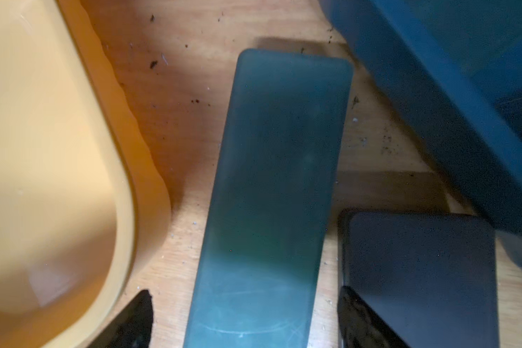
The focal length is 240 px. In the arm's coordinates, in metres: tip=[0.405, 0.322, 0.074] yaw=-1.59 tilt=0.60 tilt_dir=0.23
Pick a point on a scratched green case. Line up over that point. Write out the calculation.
Scratched green case: at (247, 328)
Going straight down, the gripper lands at: (258, 277)
Offset right in the picture ≈ -0.006 m
Offset up in the picture ≈ -0.024 m
Picture right, in the arm's axes = (cos(yaw), sin(yaw)) = (cos(-1.59), sin(-1.59)) = (-0.019, -1.000)
Picture up, in the arm's axes = (-sin(yaw), cos(yaw)) = (1.000, -0.019)
Move = offset right * picture right + offset up * picture up = -0.006 * (-0.019, -1.000) + (-0.024) * (1.000, -0.019) = (-0.024, 0.006) m
Target = tip + move = (0.405, 0.322) + (-0.024, 0.006) = (0.381, 0.328) m
Length of the move = sqrt((-0.024)^2 + 0.006^2) = 0.025 m
Lined up before moving (within 0.02 m)? 0.025 >= 0.02, so no
